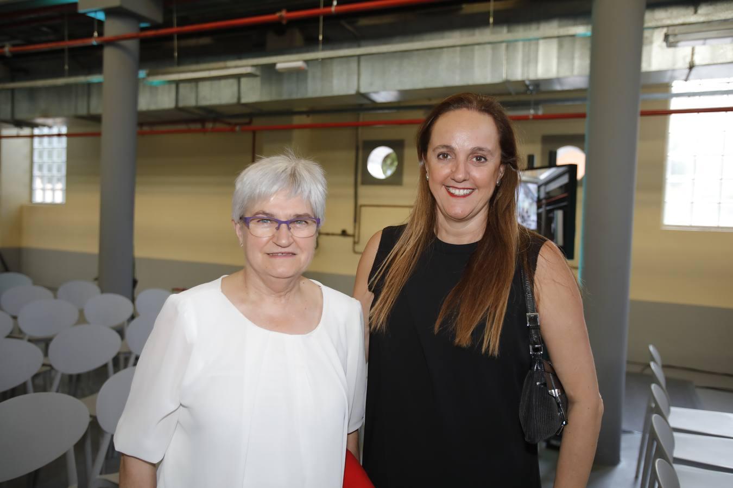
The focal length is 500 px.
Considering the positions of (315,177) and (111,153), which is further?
(111,153)

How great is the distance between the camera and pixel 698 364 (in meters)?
6.33

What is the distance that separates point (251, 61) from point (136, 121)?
1601 millimetres

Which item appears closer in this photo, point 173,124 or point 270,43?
point 270,43

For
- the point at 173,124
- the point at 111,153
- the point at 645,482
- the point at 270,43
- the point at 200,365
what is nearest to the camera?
the point at 200,365

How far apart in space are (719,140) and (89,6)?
781 cm

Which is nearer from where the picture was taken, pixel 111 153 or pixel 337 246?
pixel 111 153

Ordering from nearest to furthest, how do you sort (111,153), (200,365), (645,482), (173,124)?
1. (200,365)
2. (645,482)
3. (111,153)
4. (173,124)

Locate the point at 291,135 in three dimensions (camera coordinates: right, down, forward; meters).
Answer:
(-1.18, -1.71, 7.91)

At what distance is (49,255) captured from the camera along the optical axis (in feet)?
36.9

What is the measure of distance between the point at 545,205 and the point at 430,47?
1.77 metres

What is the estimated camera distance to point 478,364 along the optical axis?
138 centimetres

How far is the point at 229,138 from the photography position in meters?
9.24

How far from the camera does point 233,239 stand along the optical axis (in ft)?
30.8

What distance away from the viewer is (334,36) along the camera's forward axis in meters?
7.36

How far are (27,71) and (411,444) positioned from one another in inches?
474

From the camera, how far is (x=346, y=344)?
1.46 meters

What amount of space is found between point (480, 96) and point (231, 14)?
6.95 metres

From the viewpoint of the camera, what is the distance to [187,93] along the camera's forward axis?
727cm

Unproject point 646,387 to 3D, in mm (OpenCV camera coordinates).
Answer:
(3226, 1655, 5820)

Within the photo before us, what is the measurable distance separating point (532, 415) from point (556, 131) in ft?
20.9

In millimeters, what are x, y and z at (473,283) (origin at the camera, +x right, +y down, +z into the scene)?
(300, 112, 1411)

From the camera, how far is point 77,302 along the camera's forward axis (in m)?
5.43
